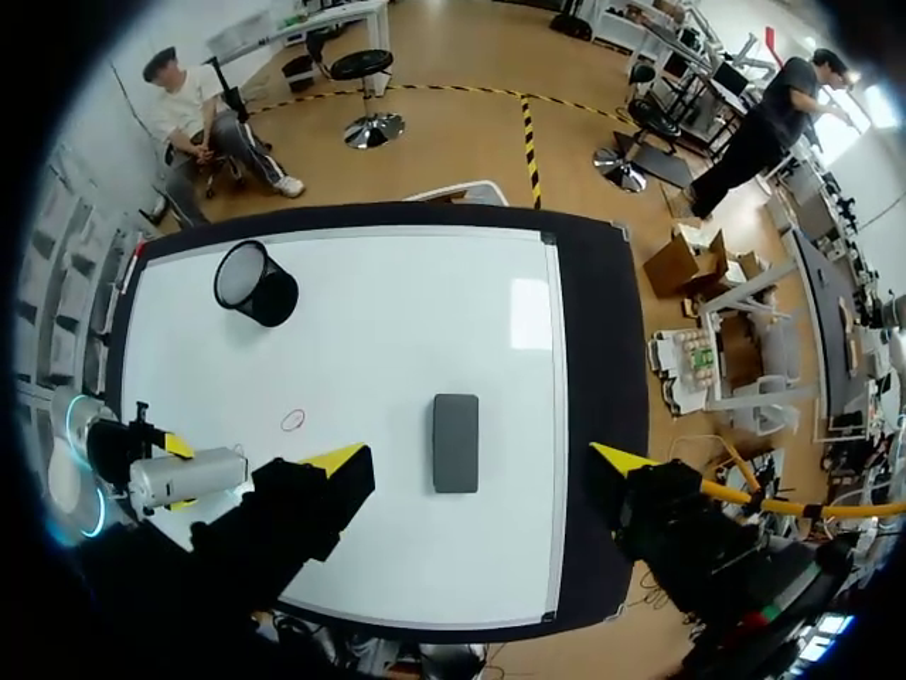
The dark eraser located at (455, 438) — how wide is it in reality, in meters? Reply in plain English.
Roughly 0.048 metres.
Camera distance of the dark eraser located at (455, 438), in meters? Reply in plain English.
I'd estimate 0.307 metres.
